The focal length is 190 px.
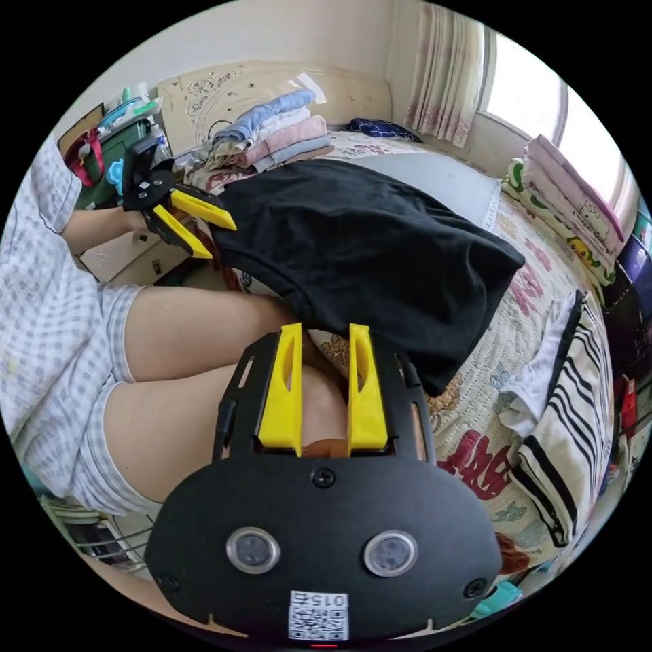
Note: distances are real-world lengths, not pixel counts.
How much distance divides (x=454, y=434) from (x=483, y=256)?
9.93 inches

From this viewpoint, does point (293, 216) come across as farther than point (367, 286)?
Yes

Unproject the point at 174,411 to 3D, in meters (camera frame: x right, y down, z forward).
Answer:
(-0.171, 0.090, 0.164)

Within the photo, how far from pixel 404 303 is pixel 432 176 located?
685 mm

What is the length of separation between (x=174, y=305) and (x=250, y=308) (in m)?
0.126

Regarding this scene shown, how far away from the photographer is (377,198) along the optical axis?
13.40 inches

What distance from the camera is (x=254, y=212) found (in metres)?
0.305

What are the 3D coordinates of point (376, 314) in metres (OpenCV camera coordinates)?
(0.059, -0.020, 0.222)

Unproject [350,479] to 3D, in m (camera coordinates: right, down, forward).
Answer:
(0.007, 0.042, 0.044)

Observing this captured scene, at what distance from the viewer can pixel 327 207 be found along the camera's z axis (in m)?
0.283

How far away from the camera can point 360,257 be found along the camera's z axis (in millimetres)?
241

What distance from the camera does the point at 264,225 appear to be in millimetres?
286

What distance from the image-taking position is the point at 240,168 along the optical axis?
47.8cm

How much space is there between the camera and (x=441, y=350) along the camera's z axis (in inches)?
7.95

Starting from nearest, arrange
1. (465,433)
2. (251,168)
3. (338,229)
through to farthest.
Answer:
(465,433) < (338,229) < (251,168)

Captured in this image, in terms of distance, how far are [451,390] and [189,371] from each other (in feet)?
1.168

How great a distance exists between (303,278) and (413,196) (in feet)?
1.190

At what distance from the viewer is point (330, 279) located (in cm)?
24.3

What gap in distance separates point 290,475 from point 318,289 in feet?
0.707

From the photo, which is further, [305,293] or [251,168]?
[251,168]

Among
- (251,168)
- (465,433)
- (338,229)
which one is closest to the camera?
(465,433)

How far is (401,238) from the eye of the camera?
8.78 inches
